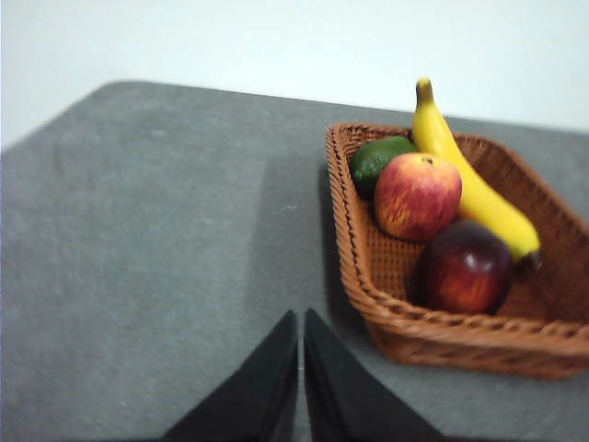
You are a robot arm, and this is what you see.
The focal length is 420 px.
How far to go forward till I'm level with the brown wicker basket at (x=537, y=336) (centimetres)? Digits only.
7.4
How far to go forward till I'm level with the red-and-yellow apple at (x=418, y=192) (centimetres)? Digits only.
20.8
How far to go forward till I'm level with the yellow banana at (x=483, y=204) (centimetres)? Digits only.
23.5
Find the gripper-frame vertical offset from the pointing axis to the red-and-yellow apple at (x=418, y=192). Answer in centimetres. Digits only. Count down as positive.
2.2
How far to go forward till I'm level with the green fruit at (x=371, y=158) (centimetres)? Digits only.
27.8
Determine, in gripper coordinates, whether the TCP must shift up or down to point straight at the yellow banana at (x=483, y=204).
down
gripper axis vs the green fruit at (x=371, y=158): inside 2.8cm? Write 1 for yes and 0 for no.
0
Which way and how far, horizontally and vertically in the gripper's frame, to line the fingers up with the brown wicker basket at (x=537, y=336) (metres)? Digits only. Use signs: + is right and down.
(0.118, 0.058)
